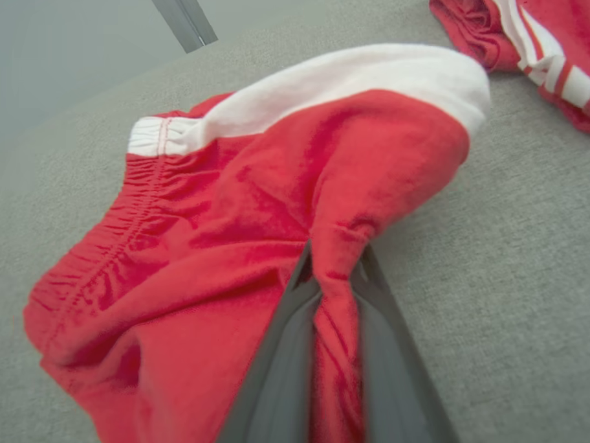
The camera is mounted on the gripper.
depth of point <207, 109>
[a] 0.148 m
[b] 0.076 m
a

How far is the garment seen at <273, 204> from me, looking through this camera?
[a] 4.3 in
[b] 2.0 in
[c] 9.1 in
a

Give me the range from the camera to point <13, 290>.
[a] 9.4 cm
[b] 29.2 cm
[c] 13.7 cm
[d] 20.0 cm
d

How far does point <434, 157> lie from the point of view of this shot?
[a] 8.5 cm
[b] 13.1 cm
a

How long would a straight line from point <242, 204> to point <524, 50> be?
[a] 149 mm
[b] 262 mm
a

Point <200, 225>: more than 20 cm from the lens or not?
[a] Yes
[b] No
b

